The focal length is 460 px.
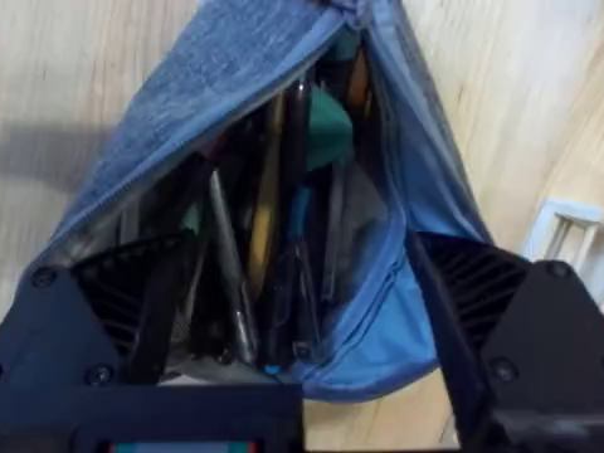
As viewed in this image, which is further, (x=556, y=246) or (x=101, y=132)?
(x=556, y=246)

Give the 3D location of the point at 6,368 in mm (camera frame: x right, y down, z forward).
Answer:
(-71, 34, 111)

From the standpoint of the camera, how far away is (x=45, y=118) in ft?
0.682

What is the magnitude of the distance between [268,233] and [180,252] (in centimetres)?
6.4

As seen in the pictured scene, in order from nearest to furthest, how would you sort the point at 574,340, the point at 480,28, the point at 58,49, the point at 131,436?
the point at 131,436, the point at 574,340, the point at 58,49, the point at 480,28

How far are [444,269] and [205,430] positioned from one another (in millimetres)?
95

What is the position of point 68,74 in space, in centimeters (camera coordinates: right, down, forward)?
(-10.6, -6.9, 20.7)

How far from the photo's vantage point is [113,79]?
21.4cm

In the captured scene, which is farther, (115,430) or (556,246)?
(556,246)

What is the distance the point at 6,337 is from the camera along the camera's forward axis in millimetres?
119

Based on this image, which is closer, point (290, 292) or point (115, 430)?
point (115, 430)

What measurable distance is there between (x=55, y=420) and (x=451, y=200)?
5.83 inches

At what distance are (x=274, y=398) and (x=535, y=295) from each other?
81 millimetres

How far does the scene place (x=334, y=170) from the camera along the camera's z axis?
231 mm

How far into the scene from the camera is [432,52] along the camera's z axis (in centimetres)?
26.4

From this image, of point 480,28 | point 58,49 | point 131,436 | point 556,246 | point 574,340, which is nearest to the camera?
point 131,436

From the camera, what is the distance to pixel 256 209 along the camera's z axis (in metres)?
0.226

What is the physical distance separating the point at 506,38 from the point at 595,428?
245 mm

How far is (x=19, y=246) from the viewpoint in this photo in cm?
21.4

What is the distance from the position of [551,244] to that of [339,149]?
0.176m

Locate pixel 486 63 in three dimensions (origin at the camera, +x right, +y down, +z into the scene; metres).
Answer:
(0.111, -0.098, 0.277)

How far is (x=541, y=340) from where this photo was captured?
11.7 cm

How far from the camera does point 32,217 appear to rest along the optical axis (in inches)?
8.40
